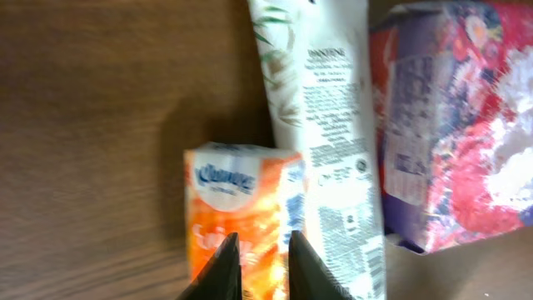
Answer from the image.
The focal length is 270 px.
Query: The pink-and-purple packet at pixel [452, 47] is the target. How far do I shift sideways and vertically to align?
Result: right: 85 millimeters / up: 61 millimeters
Query: How far forward of the tool tip is the white tube at pixel [311, 32], along the tool axis?
Result: 80 millimeters
Query: what in-plane offset gets the end effector aligned with the white tube at pixel [311, 32] in the wrist cam view
Result: right: 23 millimeters / up: 66 millimeters
Query: If the hand keeps moving straight where it points, how far until the fingertips are level with the pink-and-purple packet at pixel [452, 47]?
Result: 61 millimeters
